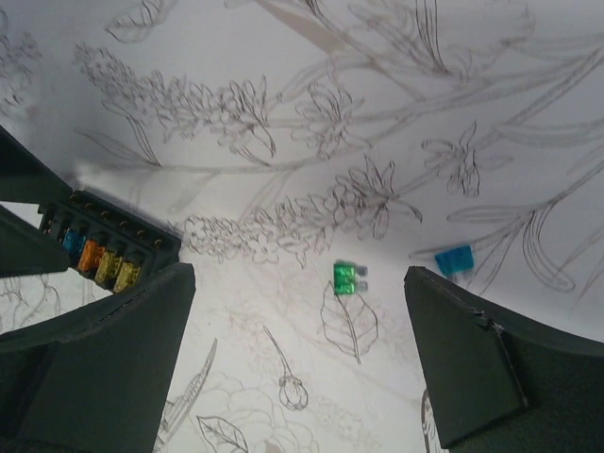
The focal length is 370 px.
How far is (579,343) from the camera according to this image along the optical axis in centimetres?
7.7

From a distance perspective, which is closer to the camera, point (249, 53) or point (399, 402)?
point (399, 402)

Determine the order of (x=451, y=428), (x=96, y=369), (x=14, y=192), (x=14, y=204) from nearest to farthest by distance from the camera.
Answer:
(x=96, y=369) < (x=451, y=428) < (x=14, y=192) < (x=14, y=204)

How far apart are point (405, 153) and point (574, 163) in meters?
0.083

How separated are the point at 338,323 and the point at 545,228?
0.123 m

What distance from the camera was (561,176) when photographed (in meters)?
0.187

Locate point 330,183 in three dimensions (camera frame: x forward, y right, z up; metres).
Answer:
(0.221, 0.015, 0.027)

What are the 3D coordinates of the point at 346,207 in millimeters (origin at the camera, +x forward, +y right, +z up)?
(219, 25, 13)

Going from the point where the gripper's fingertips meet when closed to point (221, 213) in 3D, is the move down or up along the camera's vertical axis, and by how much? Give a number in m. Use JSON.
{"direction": "up", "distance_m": 0.028}

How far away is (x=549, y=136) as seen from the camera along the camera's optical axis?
0.188 meters

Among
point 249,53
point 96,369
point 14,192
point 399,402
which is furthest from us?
point 14,192

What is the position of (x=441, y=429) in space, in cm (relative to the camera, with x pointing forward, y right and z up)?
(11.2, 4.2, -6.1)

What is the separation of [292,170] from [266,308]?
0.088m

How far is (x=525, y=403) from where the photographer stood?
70 millimetres

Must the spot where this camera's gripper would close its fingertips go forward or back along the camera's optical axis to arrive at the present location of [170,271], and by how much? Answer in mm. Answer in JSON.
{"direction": "back", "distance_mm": 21}

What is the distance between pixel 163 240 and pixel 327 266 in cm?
10.9

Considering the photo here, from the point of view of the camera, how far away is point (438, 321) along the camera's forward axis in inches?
4.57

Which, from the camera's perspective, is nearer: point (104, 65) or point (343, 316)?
point (343, 316)

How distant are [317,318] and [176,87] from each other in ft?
0.590

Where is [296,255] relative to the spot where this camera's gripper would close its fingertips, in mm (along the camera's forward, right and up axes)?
(80, 1, 2)

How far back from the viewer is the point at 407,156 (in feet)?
0.684

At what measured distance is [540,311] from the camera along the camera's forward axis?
0.191 metres

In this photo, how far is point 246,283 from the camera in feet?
0.783

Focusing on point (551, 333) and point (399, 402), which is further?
point (399, 402)

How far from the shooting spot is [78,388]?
0.074m

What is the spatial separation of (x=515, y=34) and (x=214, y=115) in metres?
0.179

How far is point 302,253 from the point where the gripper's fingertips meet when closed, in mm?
79
